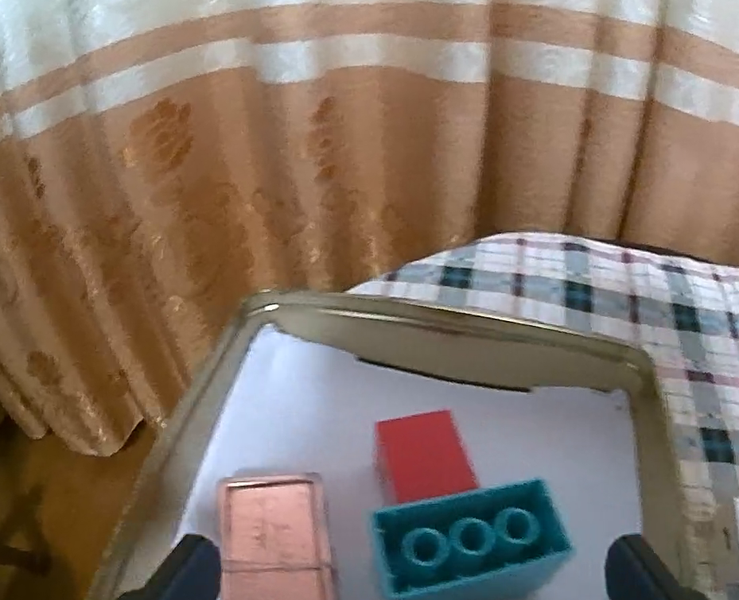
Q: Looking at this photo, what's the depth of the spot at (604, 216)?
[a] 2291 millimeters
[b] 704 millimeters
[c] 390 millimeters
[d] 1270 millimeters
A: c
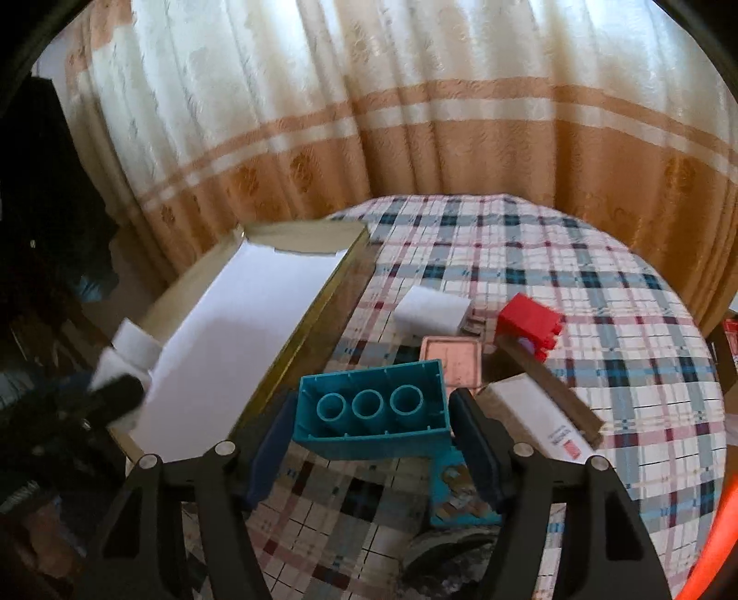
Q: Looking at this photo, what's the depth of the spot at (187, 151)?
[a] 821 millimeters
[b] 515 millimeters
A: b
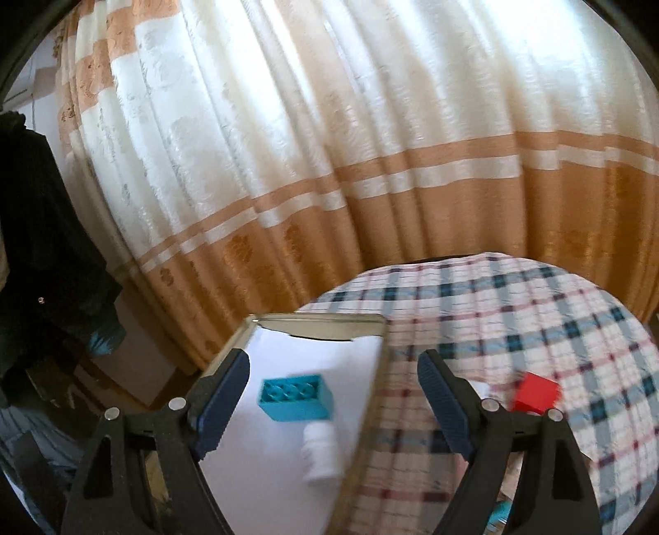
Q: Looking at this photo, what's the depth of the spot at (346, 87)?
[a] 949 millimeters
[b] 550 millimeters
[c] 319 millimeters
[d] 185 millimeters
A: c
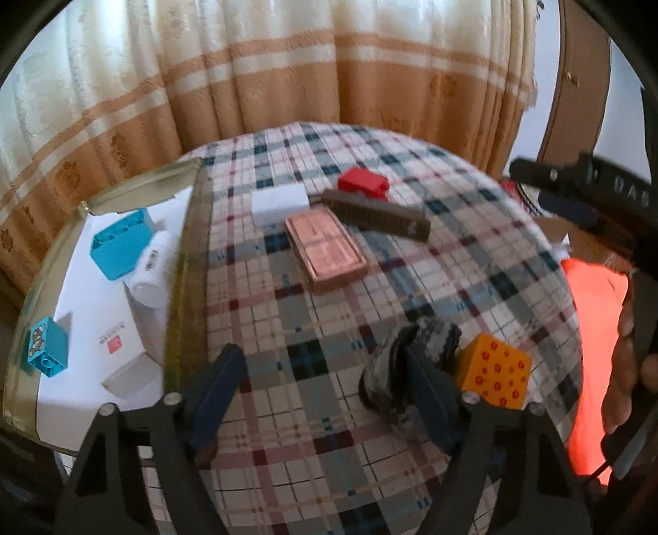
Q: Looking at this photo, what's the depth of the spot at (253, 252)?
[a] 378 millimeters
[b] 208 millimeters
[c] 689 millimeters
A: b
